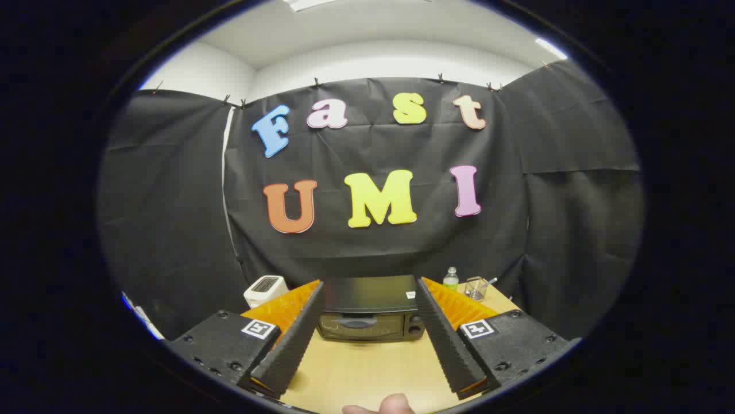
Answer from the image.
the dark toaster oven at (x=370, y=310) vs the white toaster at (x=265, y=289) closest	The dark toaster oven.
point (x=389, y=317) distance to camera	44 cm.
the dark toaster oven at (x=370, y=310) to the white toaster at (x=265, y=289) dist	46 cm.
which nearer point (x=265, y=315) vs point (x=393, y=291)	Point (x=265, y=315).
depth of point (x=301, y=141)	91 cm.
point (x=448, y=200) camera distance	92 cm.
